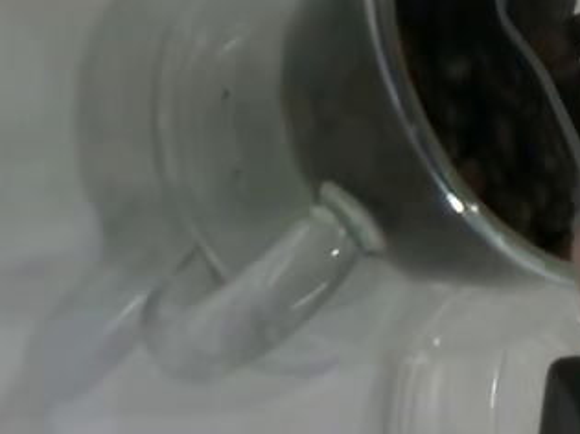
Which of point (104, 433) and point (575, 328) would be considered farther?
point (575, 328)

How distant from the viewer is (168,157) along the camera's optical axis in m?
0.247

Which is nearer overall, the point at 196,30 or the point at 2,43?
the point at 2,43

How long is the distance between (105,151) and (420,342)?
94 millimetres

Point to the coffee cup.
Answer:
(406, 100)

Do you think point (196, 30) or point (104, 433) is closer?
point (104, 433)

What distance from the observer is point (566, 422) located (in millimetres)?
118

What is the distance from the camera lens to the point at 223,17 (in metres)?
0.266

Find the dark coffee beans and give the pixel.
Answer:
(498,91)

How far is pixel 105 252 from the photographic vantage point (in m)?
0.235

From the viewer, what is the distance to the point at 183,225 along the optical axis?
0.810 feet

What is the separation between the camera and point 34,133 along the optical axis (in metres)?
0.232

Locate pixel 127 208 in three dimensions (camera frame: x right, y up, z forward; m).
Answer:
(-0.035, 0.002, 0.241)

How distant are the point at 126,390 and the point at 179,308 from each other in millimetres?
22

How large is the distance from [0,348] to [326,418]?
8.0cm

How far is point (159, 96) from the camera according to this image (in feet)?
0.821

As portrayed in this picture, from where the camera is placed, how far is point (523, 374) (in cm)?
29.9

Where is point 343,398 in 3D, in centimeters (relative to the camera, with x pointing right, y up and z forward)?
(1.2, -4.2, 26.3)

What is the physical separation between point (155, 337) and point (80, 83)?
0.057m
